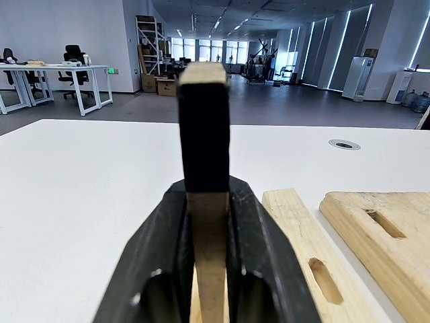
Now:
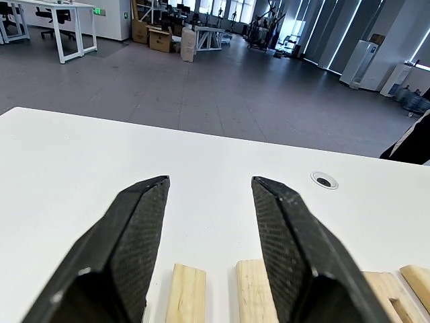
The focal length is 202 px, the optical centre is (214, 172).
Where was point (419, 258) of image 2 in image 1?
out of view
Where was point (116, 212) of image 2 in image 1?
on the gripper
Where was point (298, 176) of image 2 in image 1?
[316, 143]
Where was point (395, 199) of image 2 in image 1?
[427, 153]
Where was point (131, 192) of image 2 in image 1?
on the gripper
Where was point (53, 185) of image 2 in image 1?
[73, 160]
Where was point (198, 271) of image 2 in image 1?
hidden
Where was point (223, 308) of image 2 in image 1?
hidden
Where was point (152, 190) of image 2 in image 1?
on the gripper
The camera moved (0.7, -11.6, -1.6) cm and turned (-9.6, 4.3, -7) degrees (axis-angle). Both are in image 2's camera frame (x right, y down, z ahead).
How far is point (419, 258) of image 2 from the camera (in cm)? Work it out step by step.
Same point in image 1: out of view, so can't triangulate
Estimated depth: about 32.4 cm
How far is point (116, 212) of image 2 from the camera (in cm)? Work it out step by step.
Same point in image 1: it moves with the camera, so can't triangulate
Estimated depth: about 6.3 cm
